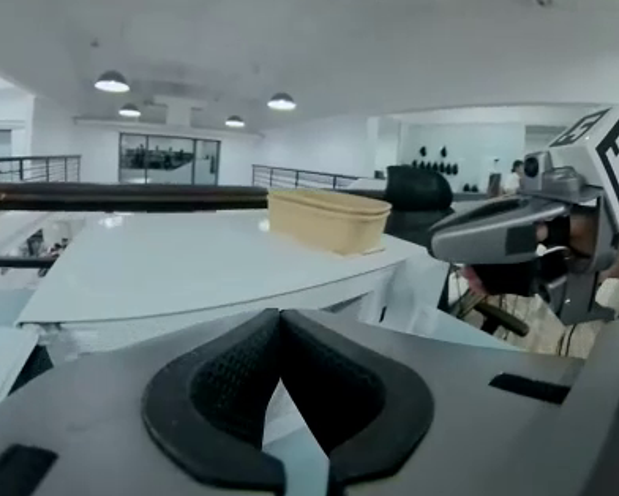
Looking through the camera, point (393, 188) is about 0.887m away.
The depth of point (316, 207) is 0.289m.
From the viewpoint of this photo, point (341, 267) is 0.251m away.
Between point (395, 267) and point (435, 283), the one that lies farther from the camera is point (435, 283).
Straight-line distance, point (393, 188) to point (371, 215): 0.676m.
